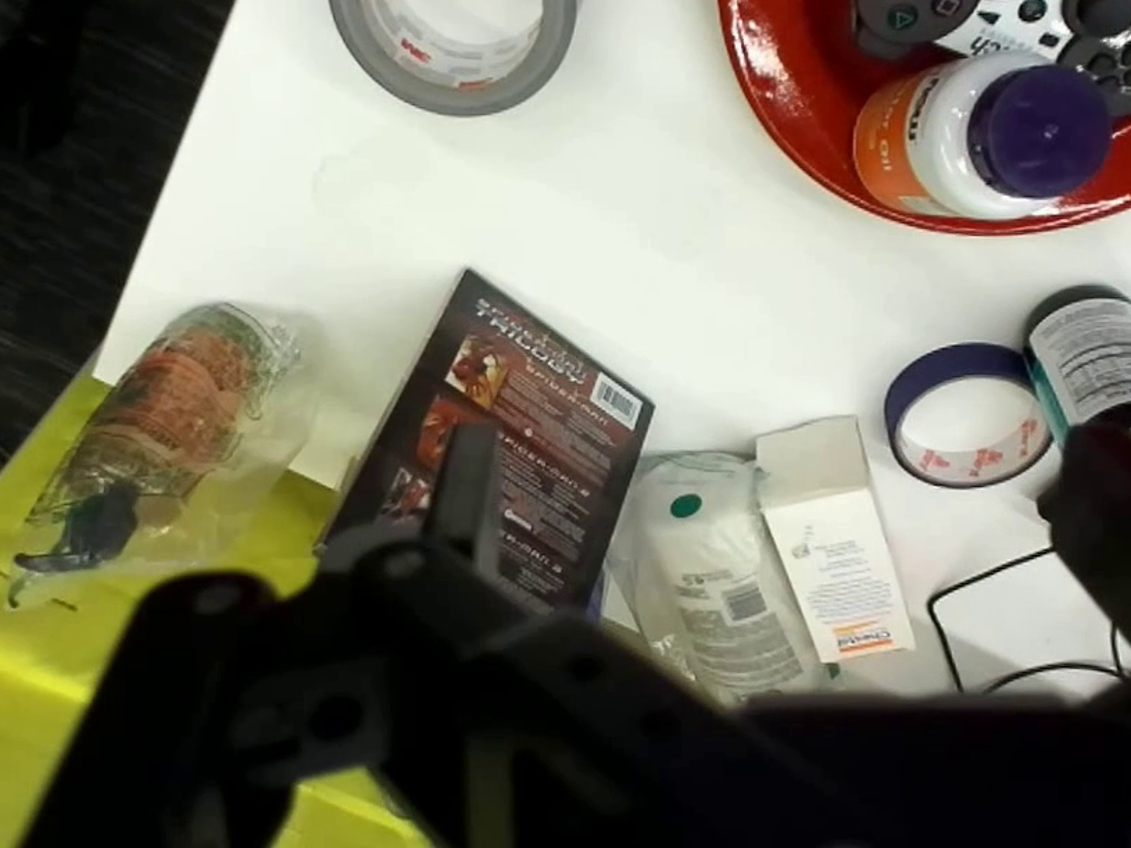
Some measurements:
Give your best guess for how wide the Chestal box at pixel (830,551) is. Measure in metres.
0.061m
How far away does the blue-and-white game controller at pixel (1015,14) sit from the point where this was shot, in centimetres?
39.5cm
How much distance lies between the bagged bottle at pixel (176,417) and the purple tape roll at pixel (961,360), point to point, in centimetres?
41.1cm
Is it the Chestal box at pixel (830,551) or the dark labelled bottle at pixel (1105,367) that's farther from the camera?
The Chestal box
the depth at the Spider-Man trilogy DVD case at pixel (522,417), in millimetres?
535mm
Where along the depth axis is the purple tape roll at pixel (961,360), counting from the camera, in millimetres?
550mm
